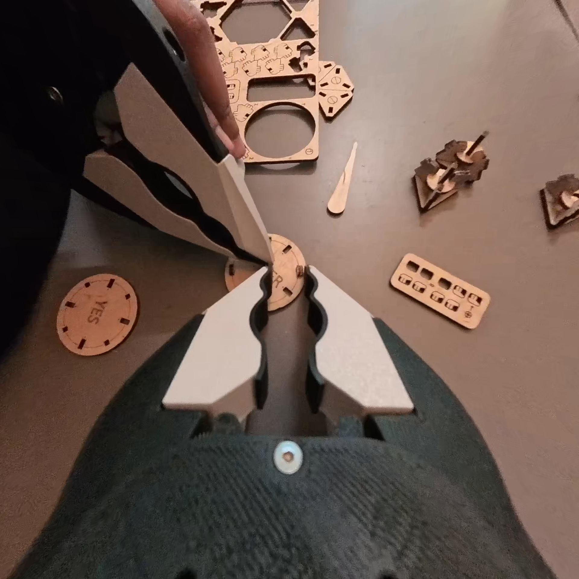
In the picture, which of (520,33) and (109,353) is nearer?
(109,353)

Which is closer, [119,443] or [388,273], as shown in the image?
[119,443]

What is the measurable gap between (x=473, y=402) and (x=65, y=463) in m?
0.229

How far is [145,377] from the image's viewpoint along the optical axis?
0.070 metres

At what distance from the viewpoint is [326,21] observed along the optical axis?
213 millimetres

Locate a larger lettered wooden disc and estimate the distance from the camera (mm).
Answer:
(96, 315), 156 mm

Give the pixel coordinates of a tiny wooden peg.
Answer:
[299,270]

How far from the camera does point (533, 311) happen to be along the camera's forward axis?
0.142m

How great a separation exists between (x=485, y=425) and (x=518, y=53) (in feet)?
0.903

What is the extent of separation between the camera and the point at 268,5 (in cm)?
22.3

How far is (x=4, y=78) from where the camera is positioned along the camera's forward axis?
3.50 inches

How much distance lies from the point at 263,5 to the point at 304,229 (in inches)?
9.07

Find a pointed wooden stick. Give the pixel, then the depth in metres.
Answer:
(343, 185), 0.169 metres

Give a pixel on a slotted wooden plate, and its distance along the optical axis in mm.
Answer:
(440, 291), 146 mm

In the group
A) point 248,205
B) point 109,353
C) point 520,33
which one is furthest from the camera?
point 520,33

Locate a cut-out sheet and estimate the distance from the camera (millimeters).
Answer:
(275, 94), 197 millimeters

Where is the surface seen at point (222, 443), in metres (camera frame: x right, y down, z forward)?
(-0.014, 0.033, 0.052)

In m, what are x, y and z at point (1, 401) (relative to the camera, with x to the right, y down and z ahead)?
(-0.175, 0.068, 0.148)

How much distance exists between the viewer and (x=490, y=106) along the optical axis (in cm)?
18.0

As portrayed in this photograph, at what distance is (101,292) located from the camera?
0.160m

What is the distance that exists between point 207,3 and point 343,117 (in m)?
0.182

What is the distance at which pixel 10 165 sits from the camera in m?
0.157
